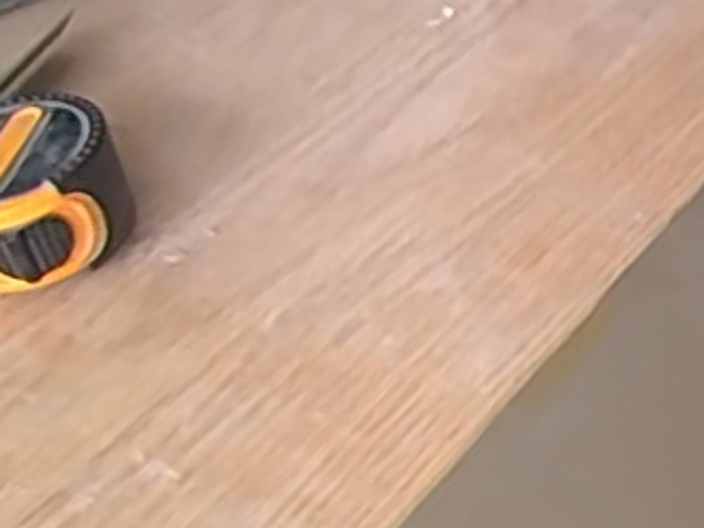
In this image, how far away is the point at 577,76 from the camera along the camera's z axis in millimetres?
425

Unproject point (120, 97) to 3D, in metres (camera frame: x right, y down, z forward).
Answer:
(-0.080, -0.058, 0.442)

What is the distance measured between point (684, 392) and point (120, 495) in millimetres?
139

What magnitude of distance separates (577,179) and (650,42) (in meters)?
0.081

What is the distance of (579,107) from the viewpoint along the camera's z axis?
1.348 ft

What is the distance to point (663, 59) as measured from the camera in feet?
1.402

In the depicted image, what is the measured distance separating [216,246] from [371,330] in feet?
0.200

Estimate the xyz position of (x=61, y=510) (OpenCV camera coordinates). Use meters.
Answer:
(-0.069, 0.059, 0.312)

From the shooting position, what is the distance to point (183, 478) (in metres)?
0.315

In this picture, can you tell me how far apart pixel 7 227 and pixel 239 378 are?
75 millimetres

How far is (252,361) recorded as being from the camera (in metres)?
0.342

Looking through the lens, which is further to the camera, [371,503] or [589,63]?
[589,63]

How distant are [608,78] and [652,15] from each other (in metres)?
0.043

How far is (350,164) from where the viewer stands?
0.403m

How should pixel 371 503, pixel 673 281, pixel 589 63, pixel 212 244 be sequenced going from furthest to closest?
pixel 589 63 → pixel 212 244 → pixel 673 281 → pixel 371 503

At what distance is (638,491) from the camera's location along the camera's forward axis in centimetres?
29.2

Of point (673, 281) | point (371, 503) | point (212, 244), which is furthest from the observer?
point (212, 244)

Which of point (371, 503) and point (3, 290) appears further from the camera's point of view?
point (3, 290)

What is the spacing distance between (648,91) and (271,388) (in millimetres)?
169

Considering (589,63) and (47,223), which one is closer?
(47,223)

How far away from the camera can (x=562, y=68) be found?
1.413ft

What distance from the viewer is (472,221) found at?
1.227 feet

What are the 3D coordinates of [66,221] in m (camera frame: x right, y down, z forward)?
(-0.078, -0.012, 0.352)
